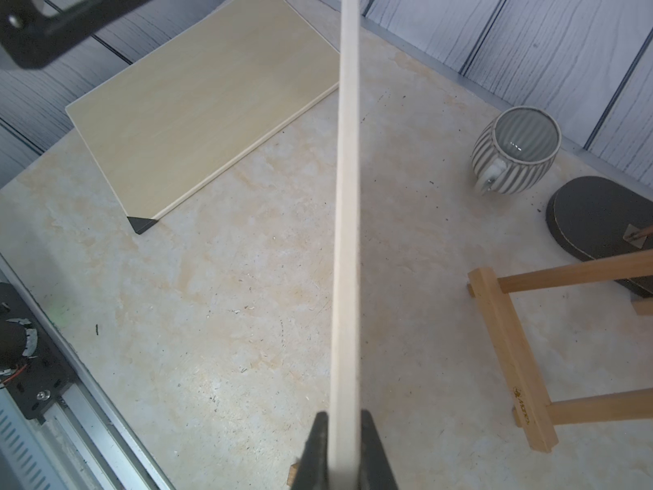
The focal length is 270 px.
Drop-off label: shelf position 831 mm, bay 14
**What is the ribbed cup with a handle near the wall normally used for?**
It is normally used for drinking hot drinks such as tea or coffee.

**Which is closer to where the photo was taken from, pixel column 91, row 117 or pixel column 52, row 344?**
pixel column 52, row 344

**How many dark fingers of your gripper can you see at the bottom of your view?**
Two.

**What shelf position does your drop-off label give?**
831 mm.

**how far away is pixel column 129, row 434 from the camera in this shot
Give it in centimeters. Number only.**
36.1

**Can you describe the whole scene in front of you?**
I'm looking down at a pale, marbled surface with a long cream-coloured bar running up the middle of my view from my gripper. A flat light wooden panel lies towards the upper left, with a metal rail and some machinery at the lower left. On the right are a striped mug, a dark rounded base and a wooden frame, and pale plank-patterned walls stand behind.

